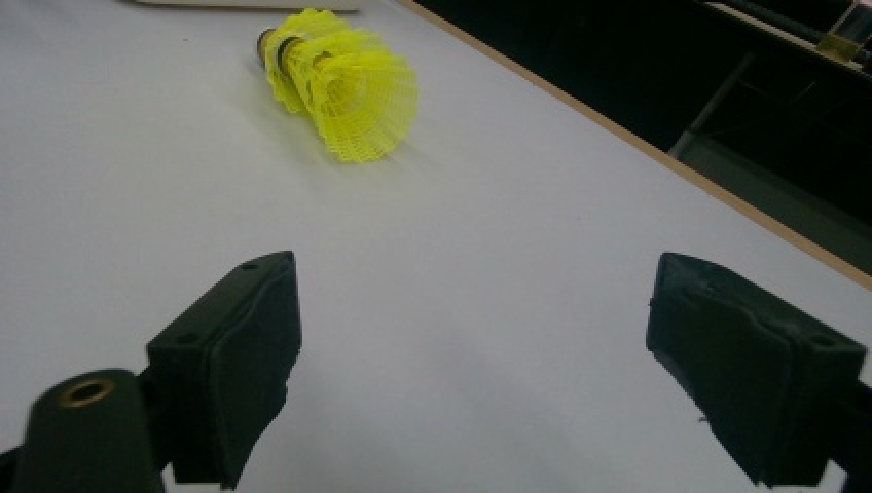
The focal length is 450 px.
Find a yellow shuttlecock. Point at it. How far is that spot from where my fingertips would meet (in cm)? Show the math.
Where the fingertips would meet: pixel (470, 272), depth ≈ 11.2 cm
Yellow shuttlecock: pixel (344, 83), depth ≈ 26.4 cm
Ahead = object depth − fingertip depth = 26.4 − 11.2 = 15.2 cm
Right of the fingertips ≈ -6.3 cm
Down from the fingertips ≈ -10.3 cm
Total distance = √(ahead² + right² + down²) = √(15.2² + (-6.3)² + (-10.3)²) = 19.4 cm
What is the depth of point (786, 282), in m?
0.314
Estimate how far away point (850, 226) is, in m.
1.357
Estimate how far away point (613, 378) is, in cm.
19.9
